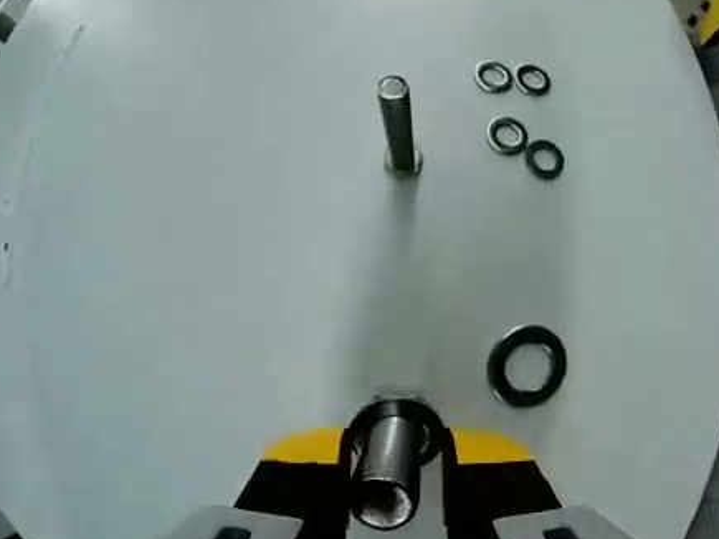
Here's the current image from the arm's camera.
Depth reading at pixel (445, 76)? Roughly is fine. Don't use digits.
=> Fifteen centimetres.
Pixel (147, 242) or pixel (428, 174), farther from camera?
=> Pixel (147, 242).
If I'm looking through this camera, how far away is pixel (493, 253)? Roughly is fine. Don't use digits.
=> Fourteen centimetres.
